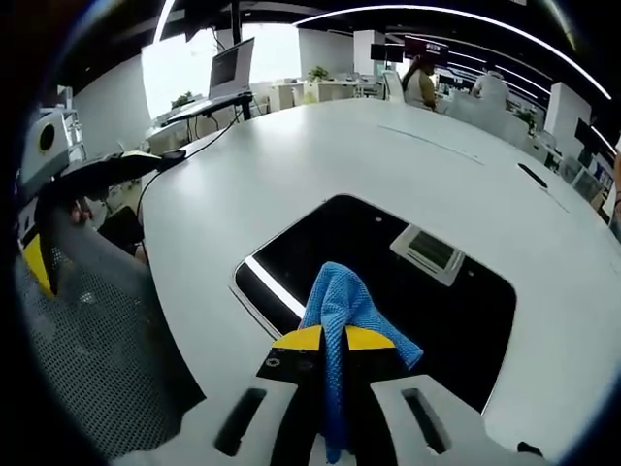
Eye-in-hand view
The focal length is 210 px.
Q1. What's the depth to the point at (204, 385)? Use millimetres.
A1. 97 mm.

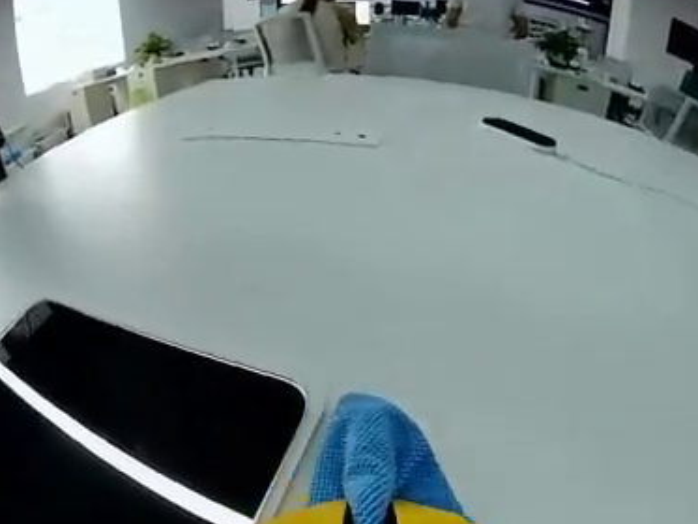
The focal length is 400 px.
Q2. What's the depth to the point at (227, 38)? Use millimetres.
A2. 4349 mm.

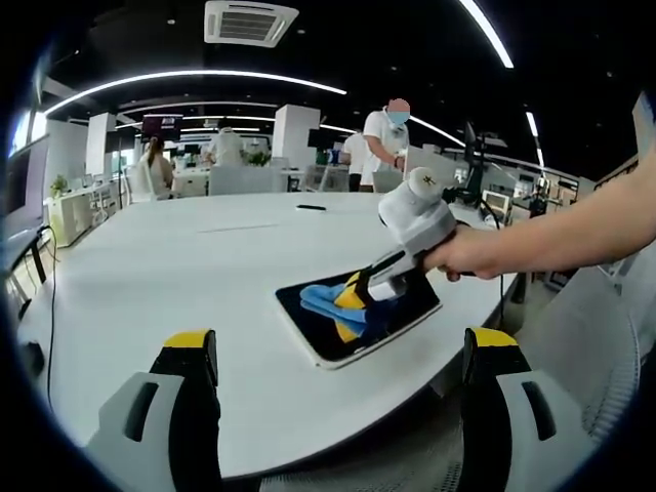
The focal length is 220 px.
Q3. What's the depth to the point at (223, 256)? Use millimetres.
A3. 450 mm.

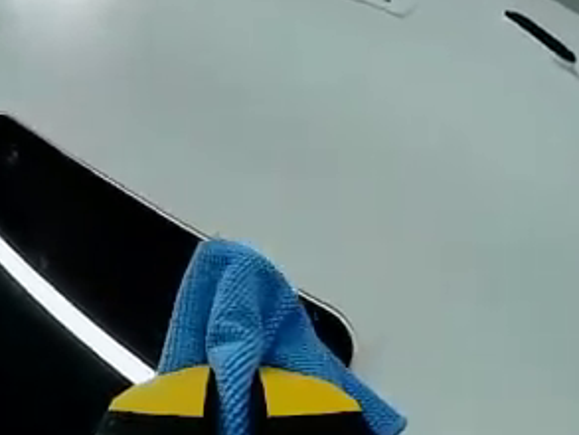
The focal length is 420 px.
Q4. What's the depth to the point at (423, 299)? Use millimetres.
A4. 170 mm.

